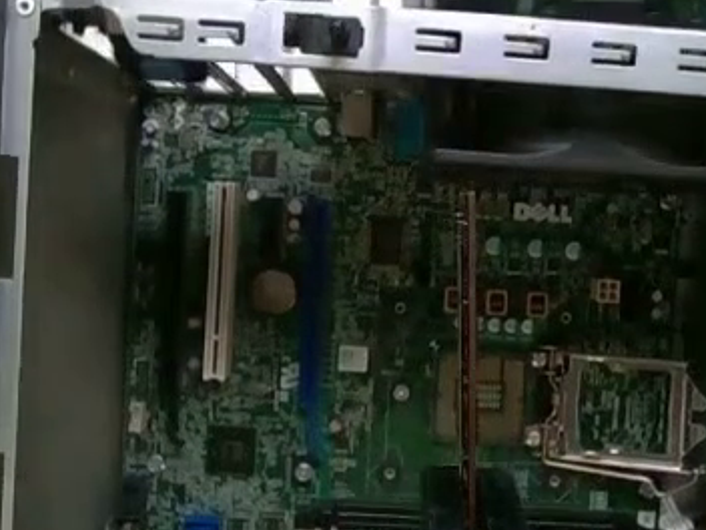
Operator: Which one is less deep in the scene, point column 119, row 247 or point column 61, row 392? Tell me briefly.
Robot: Looks like point column 61, row 392.
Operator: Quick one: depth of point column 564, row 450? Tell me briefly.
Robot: Around 34.8 cm.
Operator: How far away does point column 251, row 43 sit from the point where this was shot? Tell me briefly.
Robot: 19.7 cm.
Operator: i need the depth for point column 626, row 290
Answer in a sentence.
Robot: I'd estimate 35.1 cm.
